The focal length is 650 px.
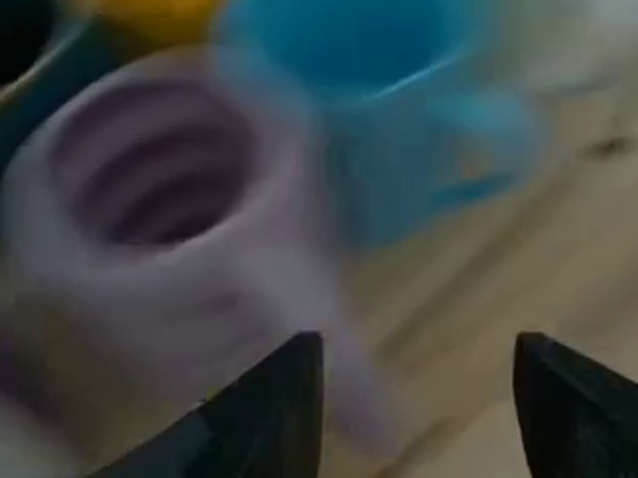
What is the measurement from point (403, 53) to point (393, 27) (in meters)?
0.011

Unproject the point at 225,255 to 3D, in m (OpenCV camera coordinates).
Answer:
(-0.024, 0.004, 0.172)

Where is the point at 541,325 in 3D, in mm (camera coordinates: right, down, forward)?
(105, 41, 299)

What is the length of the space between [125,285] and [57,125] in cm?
5.9

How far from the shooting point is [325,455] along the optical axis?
0.923 ft

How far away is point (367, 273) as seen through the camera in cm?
31.6

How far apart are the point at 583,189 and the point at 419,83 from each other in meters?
0.180

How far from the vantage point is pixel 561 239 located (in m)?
0.322

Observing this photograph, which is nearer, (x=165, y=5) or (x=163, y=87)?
(x=163, y=87)

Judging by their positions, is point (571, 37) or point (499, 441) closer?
point (499, 441)

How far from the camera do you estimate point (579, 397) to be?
7.8cm

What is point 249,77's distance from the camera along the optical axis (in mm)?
203

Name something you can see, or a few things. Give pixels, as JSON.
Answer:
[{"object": "lavender mug", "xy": [169, 221]}]

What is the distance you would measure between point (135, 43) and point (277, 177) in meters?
0.105

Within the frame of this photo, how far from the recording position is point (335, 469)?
277mm

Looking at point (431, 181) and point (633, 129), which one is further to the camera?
point (633, 129)

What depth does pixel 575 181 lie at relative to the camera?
0.340 metres

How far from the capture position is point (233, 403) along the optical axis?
79 mm
